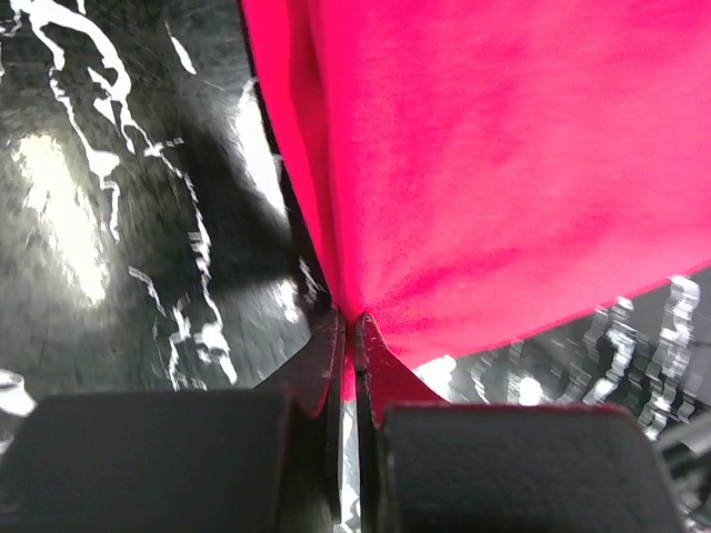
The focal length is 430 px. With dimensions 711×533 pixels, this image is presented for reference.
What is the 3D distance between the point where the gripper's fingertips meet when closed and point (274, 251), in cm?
4.0

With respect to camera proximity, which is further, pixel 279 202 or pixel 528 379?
pixel 528 379

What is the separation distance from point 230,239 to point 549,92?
0.389 feet

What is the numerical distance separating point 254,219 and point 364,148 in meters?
0.047

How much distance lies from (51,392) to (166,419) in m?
0.148

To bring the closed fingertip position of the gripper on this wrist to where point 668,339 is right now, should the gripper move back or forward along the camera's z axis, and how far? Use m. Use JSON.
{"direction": "forward", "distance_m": 0.134}

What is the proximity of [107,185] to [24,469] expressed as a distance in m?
0.119

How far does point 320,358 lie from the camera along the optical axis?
0.103 m

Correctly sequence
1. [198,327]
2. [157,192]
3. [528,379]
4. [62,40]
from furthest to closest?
[528,379]
[198,327]
[157,192]
[62,40]

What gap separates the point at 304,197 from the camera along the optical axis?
135 mm

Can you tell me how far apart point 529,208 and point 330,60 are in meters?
0.096

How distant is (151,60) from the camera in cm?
12.3

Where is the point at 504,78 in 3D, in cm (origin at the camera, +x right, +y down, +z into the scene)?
(4.7, -6.1, 13.7)

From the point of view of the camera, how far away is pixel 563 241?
0.601ft

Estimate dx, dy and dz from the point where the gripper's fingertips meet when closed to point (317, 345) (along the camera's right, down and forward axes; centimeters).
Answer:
(-0.8, 0.0, -3.9)

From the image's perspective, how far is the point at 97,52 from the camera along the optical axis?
0.118 m

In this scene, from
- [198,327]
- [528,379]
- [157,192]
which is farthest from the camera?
[528,379]

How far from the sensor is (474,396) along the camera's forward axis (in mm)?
232

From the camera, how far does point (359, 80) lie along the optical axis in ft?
0.404

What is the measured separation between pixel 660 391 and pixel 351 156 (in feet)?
1.001

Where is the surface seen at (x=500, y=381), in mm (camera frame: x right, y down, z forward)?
(78, 60, 235)

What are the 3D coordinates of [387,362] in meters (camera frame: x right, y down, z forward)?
(0.007, 0.021, 0.100)

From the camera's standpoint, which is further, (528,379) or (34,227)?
(528,379)

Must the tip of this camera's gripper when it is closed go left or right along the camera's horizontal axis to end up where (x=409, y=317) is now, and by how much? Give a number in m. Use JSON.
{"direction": "right", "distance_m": 0.021}

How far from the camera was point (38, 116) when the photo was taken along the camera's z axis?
118 mm

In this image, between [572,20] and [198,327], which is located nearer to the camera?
[572,20]

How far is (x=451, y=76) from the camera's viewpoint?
0.132 metres
